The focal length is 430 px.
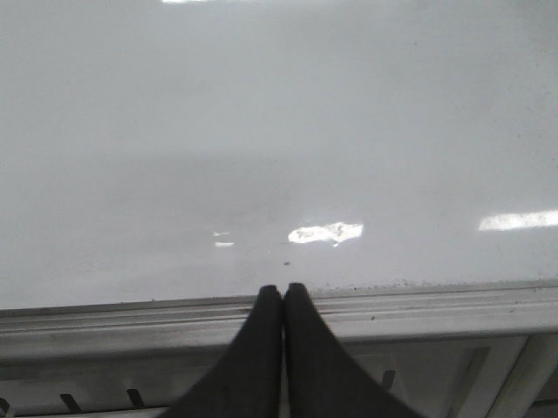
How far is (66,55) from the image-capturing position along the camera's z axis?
6.71 inches

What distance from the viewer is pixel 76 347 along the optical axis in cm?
16.0

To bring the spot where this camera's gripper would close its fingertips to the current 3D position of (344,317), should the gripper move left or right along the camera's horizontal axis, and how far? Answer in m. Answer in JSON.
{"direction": "right", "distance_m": 0.023}

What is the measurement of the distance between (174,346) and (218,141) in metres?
0.080

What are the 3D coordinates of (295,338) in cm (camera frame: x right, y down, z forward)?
(0.2, 2.7, 8.4)

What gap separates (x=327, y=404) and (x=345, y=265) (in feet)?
0.358

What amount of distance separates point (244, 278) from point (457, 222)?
0.089 meters

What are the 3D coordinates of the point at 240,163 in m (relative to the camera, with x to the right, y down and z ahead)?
(-0.017, -0.015, 0.171)

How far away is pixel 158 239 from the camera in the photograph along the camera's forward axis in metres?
0.168

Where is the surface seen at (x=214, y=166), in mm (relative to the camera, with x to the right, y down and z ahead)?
(-27, -13, 171)

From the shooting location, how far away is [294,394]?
0.219 ft

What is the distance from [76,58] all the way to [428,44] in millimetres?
142

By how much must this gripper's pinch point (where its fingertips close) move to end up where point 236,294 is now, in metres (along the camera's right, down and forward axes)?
(-0.019, 0.005, 0.050)

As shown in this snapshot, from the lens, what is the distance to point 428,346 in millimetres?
171

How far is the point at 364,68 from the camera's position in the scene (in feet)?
0.575

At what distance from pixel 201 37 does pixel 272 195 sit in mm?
70

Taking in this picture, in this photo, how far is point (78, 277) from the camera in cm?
16.6

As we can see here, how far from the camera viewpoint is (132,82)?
6.74 inches

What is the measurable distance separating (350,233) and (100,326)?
102mm

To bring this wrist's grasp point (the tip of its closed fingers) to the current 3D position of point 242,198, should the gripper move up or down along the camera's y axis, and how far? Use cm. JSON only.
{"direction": "up", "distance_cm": 3.3}

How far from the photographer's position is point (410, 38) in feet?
0.578

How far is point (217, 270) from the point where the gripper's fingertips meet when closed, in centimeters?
5.8
